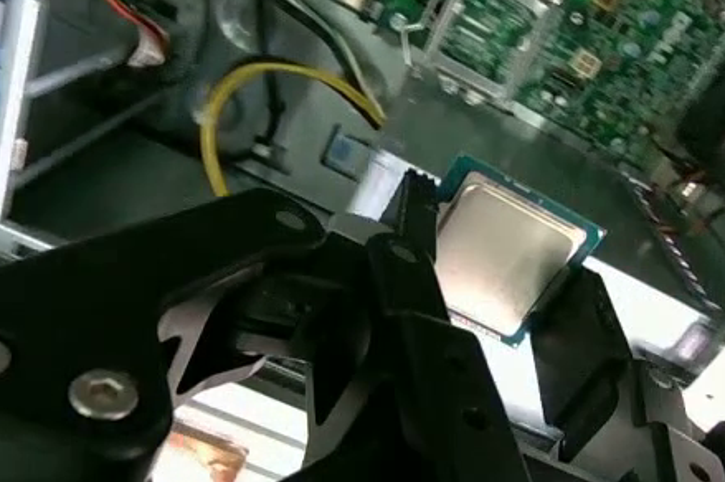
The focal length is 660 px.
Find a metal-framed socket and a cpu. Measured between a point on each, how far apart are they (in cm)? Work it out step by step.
Metal-framed socket: pixel (496, 18), depth ~ 32.1 cm
Cpu: pixel (506, 245), depth ~ 15.0 cm
Offset in the image plane ~ 12.6 cm
Depth offset = 32.1 - 15.0 = 17.1 cm
Distance = sqrt(offset in the image plane**2 + depth offset**2) = sqrt(12.6**2 + 17.1**2) = 21.2 cm
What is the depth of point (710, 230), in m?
0.296
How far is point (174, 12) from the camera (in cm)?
32.6
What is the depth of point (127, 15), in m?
0.258
